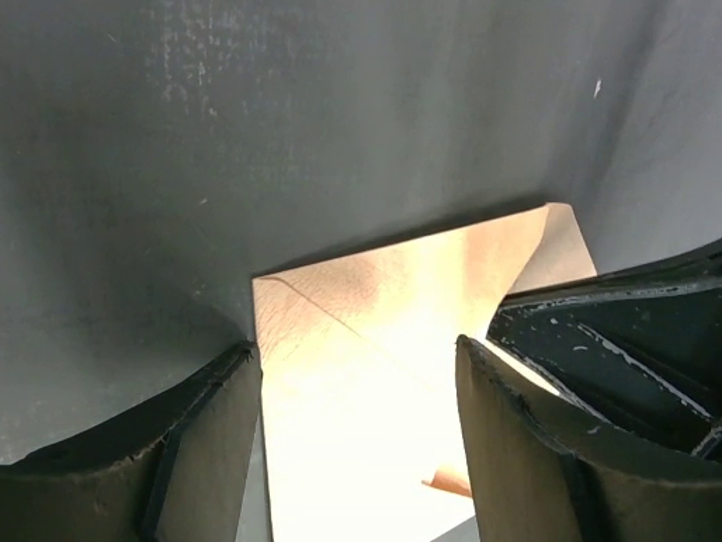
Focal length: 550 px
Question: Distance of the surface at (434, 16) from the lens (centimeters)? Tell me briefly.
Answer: It's about 13.9 cm away.

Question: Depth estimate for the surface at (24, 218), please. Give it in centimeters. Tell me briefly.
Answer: Looks like 10.3 cm.

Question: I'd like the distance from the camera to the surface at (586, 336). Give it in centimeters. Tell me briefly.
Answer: Roughly 18.3 cm.

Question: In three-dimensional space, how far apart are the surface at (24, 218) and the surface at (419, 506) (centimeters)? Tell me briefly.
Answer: The distance is about 21.1 cm.

